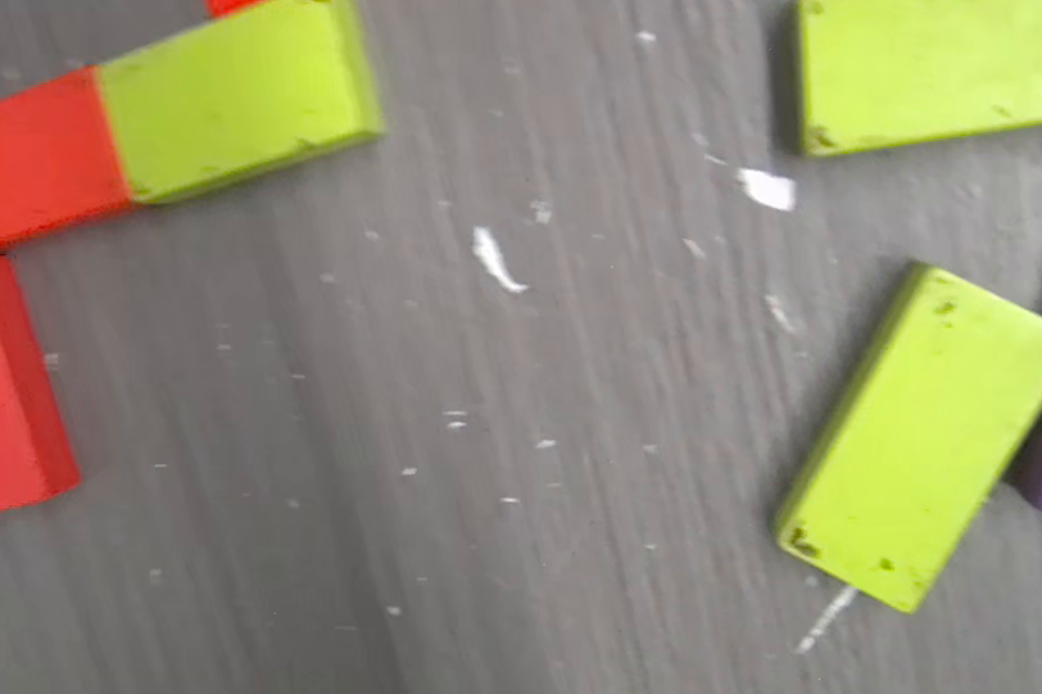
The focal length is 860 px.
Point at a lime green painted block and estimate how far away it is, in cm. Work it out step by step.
Pixel: (240, 98)
Edges: (112, 133), (366, 51)
Size in the image = sqrt((366 - 112)^2 + (133 - 51)^2) = 267 px
True size ≈ 6.2 cm
Depth = focal length * true size / size in the image = 860 * 6.2 / 267 = 20.0 cm
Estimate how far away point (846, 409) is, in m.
0.173
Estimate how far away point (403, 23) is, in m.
0.191
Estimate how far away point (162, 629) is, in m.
0.243
